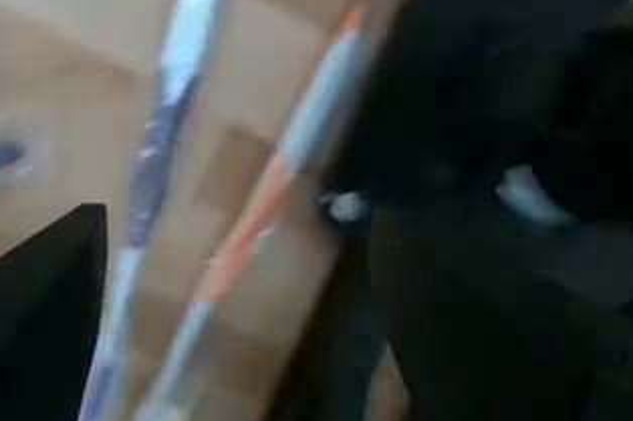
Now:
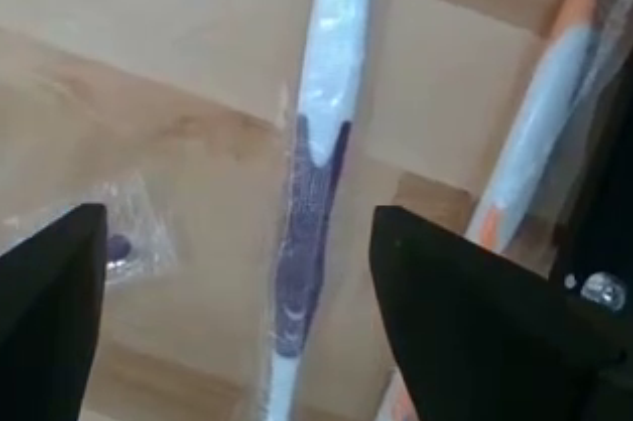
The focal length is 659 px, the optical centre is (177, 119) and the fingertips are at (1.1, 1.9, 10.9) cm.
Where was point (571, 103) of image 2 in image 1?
[342, 83]
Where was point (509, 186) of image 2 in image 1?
[297, 139]
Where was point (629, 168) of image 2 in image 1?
[370, 127]
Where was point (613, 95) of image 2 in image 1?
[367, 78]
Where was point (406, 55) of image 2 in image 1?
[239, 35]
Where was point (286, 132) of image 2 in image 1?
[149, 79]
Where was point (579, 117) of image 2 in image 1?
[345, 94]
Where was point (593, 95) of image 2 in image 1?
[355, 78]
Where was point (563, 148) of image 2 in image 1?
[332, 117]
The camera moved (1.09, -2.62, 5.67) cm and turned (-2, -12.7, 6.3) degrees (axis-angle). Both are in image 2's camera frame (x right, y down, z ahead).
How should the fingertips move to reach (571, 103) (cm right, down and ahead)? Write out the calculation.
Match in image 1: (342, 83)
Lens distortion: small
Without the rotation = (342, 83) rotated by (2, 12.7, -6.3) degrees = (503, 28)
Parallax in y = 28 - 103 = -75 px
Pixels from centre = 28 - 119 = -91 px
Depth = (focal length * move down - pixels from centre * move ahead) / parallax = (659 * (-2.62) - (-91) * 5.67) / (-75) = (-1726.58 - (-515.97)) / (-75) = -1210.61 / (-75) = 16.1 cm
Right of the camera = (x - centre x) * depth / focal length = (571 - 177) * 16.1 / 659 = 9.6 cm
Down from the camera = (y - centre y) * depth / focal length = (103 - 119) * 16.1 / 659 = -0.4 cm
From the fingertips = (right, down, depth) - fingertips = (9.6, -0.4, 16.1) - (1.1, 1.9, 10.9) = (8.5, -2.3, 5.2) cm
Between the fingers? no
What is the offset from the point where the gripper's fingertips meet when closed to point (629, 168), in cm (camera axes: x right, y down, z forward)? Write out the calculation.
Match in image 1: (370, 127)
Lens distortion: small
Without the rotation = (370, 127) rotated by (2, 12.7, -6.3) degrees = (541, 72)
Parallax in y = 72 - 168 = -96 px
Pixels from centre = 72 - 119 = -47 px
Depth = (focal length * move down - pixels from centre * move ahead) / parallax = (659 * (-2.62) - (-47) * 5.67) / (-96) = (-1726.58 - (-266.49)) / (-96) = -1460.09 / (-96) = 15.2 cm
Right of the camera ≈ 10.6 cm
Down from the camera ≈ 1.1 cm
From the fingertips = (right, down, depth) - fingertips = (10.6, 1.1, 15.2) - (1.1, 1.9, 10.9) = (9.5, -0.8, 4.3) cm
Between the fingers? no
